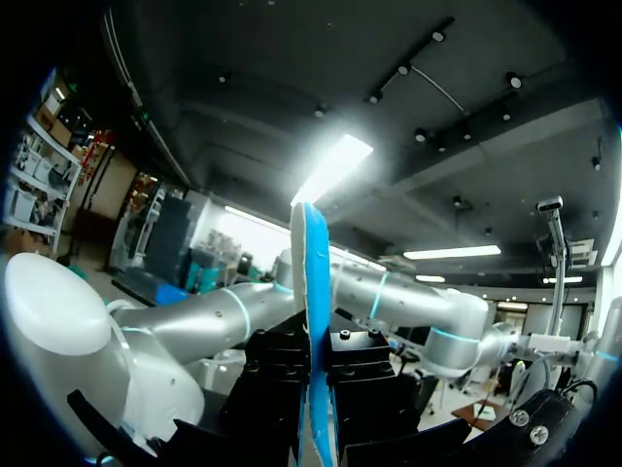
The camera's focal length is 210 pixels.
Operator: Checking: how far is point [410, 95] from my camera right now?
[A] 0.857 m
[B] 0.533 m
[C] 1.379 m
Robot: C
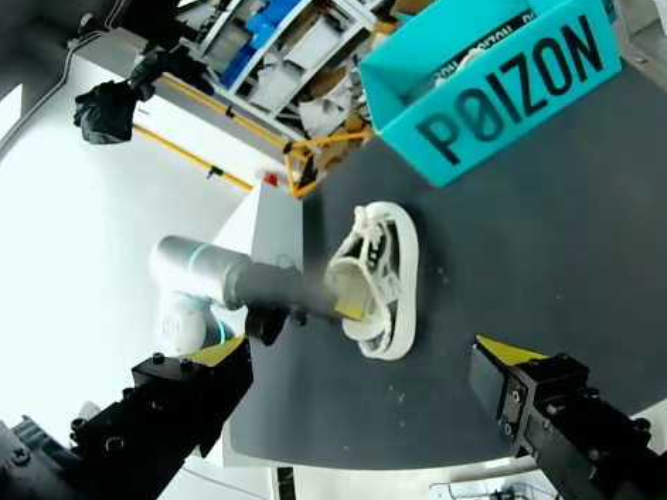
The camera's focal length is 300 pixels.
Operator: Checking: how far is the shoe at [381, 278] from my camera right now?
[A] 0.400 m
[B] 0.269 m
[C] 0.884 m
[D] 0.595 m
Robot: A
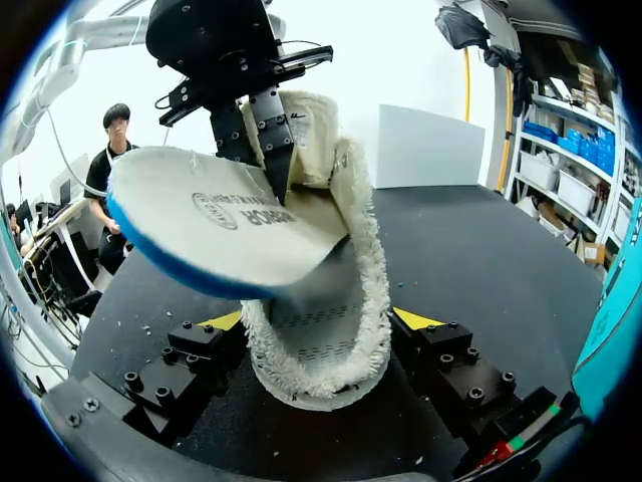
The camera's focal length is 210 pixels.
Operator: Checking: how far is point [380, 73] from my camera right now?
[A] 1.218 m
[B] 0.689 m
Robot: A
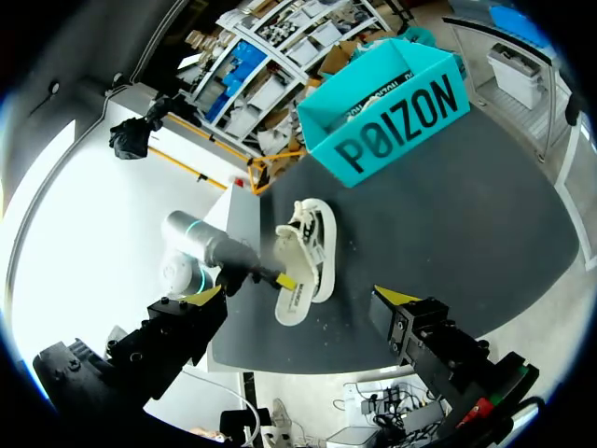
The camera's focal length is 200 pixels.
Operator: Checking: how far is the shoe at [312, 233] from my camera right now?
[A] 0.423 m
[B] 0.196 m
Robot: A
